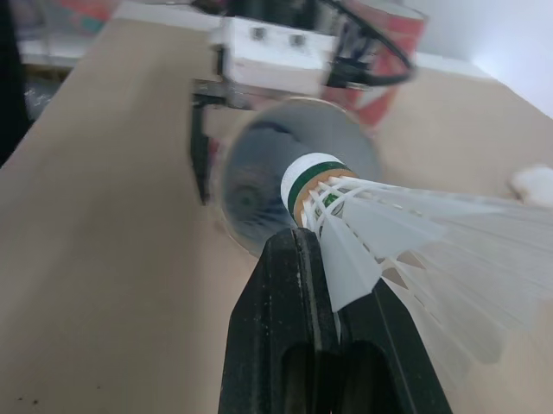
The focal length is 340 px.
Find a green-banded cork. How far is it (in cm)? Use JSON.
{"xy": [314, 168], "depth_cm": 11.1}
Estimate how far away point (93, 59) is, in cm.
43.3
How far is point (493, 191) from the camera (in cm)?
36.9
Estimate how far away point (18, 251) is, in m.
0.21
